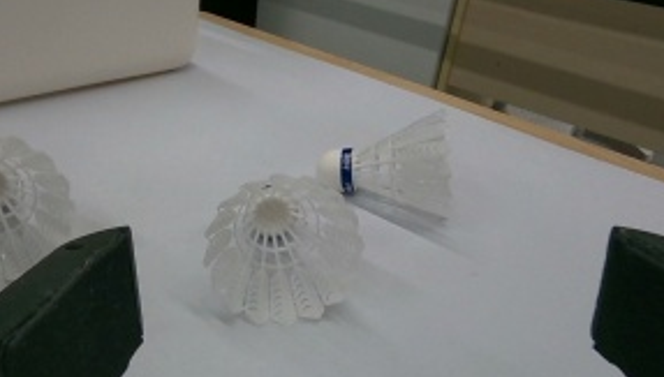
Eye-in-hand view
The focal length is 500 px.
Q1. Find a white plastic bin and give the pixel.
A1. (5,8)

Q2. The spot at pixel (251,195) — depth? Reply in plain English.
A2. The spot at pixel (251,195) sits 0.206 metres from the camera.

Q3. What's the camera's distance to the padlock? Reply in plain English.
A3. I can't spot any padlock.

